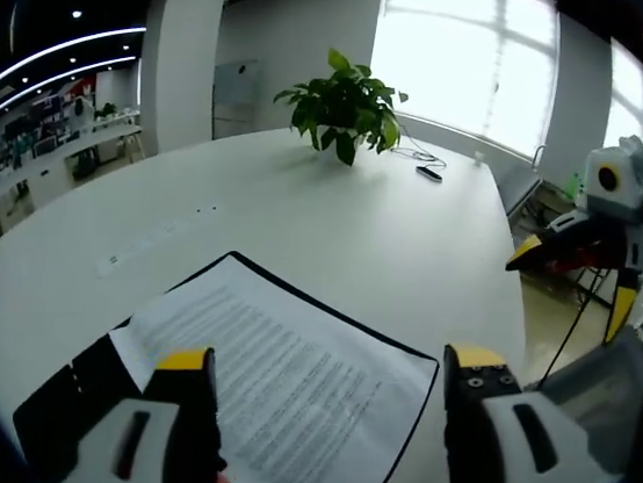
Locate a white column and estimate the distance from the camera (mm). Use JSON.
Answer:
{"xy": [182, 64], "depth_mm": 1724}

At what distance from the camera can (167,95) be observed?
180.0 cm

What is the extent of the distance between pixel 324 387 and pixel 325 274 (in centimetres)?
16.6

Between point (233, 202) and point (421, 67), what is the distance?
2203 mm

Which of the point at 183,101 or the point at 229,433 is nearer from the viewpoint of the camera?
the point at 229,433

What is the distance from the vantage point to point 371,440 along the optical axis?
0.494 feet

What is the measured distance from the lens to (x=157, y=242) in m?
0.349

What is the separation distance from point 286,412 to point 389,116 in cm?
77.7

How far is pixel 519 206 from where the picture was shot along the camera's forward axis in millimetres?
601

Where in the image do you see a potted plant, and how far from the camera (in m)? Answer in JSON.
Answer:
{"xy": [345, 103], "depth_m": 0.632}

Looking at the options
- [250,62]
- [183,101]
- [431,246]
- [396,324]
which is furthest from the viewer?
[250,62]

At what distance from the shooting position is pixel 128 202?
1.474 feet

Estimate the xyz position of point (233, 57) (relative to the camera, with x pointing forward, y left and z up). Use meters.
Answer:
(2.442, 1.207, 2.461)

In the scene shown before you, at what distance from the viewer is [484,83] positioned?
143.6cm

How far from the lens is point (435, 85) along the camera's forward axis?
169.8cm

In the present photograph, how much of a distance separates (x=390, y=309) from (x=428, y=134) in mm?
2119

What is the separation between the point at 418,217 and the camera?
51.5 cm

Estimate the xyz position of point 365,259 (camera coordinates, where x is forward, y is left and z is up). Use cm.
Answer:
(37.3, -6.7, -2.8)

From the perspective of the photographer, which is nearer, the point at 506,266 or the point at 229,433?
the point at 229,433
